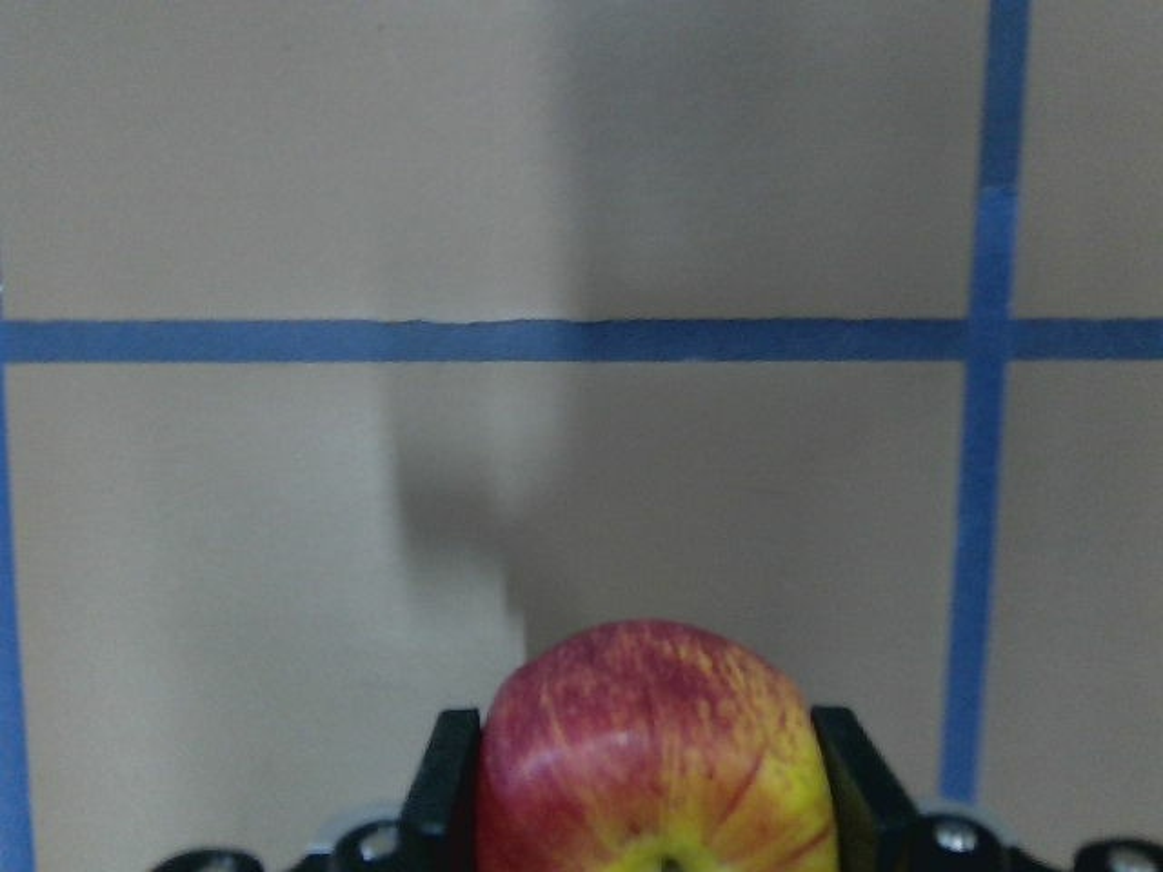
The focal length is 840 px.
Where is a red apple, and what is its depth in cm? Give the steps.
Location: (647, 745)
Opposite edges: (482, 745), (816, 745)
Size in pixels = 816 - 482 = 334 px
Actual size ≈ 5.5 cm
Distance from the camera = focal length * actual size / size in pixels = 840 * 5.5 / 334 = 13.8 cm
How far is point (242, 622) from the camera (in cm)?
20.5
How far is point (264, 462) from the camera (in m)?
0.201
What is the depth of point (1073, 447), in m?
0.203
